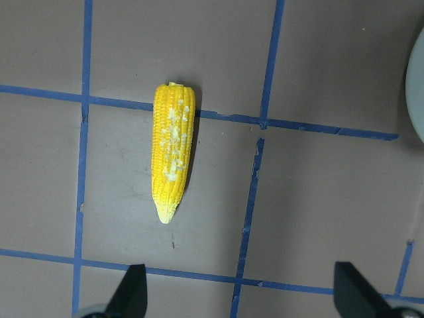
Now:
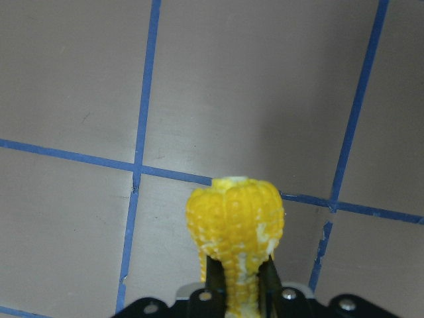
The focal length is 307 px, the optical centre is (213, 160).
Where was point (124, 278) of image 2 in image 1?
[81, 205]
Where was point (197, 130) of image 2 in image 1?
[137, 60]
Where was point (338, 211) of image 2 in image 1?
[268, 127]
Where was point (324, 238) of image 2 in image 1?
[258, 153]
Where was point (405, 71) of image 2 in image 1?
out of view
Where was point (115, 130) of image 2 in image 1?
[62, 63]
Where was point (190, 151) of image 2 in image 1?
[132, 80]
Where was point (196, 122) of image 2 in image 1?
[136, 52]
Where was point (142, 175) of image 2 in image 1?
[90, 105]
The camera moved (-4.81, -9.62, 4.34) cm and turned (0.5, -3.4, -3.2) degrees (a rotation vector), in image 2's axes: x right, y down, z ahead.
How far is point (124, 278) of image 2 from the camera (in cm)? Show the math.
Same point in image 1: (81, 205)
Lens distortion: small
Corrected for the turn = (81, 205) rotated by (-0.5, 3.4, 3.2) degrees = (100, 200)
Parallax in y = 200 - 278 = -78 px
Pixels from centre = 200 - 160 = 40 px
Depth = (focal length * move down - pixels from centre * move ahead) / parallax = (307 * (-9.62) - 40 * 4.34) / (-78) = (-2953.34 - 173.6) / (-78) = -3126.94 / (-78) = 40.1 cm
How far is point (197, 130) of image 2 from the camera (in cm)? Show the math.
Same point in image 1: (137, 60)
Lens distortion: small
Corrected for the turn = (137, 60) rotated by (-0.5, 3.4, 3.2) degrees = (162, 61)
Parallax in y = 61 - 130 = -69 px
Pixels from centre = 61 - 160 = -99 px
Depth = (focal length * move down - pixels from centre * move ahead) / parallax = (307 * (-9.62) - (-99) * 4.34) / (-69) = (-2953.34 - (-429.66)) / (-69) = -2523.68 / (-69) = 36.6 cm
